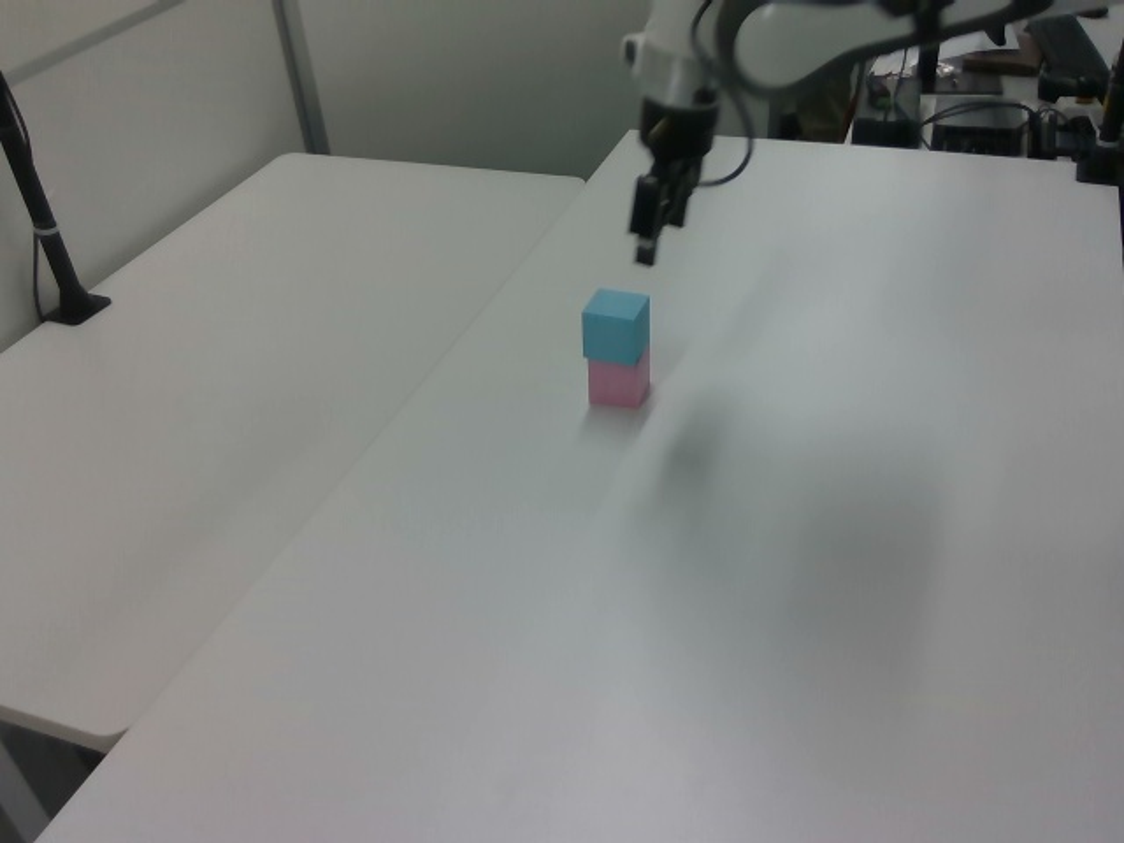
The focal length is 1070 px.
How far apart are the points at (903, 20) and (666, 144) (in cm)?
26.3
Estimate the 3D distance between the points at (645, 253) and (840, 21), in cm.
31.8
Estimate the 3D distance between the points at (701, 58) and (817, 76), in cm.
13.9
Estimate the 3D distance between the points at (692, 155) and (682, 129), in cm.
3.1
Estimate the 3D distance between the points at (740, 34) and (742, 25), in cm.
0.7
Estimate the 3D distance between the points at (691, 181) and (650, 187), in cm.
9.5
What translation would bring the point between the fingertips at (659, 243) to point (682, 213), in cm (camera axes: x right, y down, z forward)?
2.6, -3.5, 1.7
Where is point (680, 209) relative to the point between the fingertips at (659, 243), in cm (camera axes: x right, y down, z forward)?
2.4, -3.8, 1.5
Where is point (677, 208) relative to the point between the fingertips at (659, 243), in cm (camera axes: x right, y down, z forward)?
2.0, -4.0, 1.6
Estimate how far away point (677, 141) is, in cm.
102.1
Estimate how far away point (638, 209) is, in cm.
104.1
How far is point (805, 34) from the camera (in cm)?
83.7
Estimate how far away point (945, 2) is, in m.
0.812
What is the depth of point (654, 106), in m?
1.020
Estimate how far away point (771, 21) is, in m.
0.838
